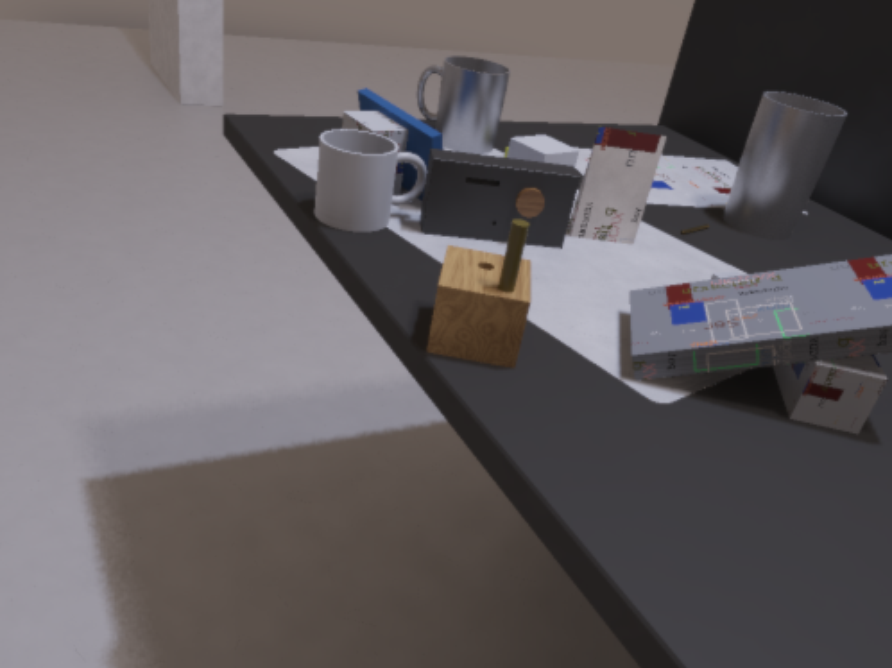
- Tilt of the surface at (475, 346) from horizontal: 90 deg
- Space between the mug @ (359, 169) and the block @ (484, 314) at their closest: 16 centimeters
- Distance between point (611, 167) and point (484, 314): 33 centimeters
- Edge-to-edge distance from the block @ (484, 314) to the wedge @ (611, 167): 23 centimeters
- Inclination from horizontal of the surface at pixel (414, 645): 0 deg
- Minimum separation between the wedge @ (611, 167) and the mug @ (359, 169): 17 centimeters
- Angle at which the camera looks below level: 29 deg
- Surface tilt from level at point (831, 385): 90 deg
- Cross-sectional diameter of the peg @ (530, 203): 3 centimeters
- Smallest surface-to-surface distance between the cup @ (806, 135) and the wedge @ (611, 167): 17 centimeters
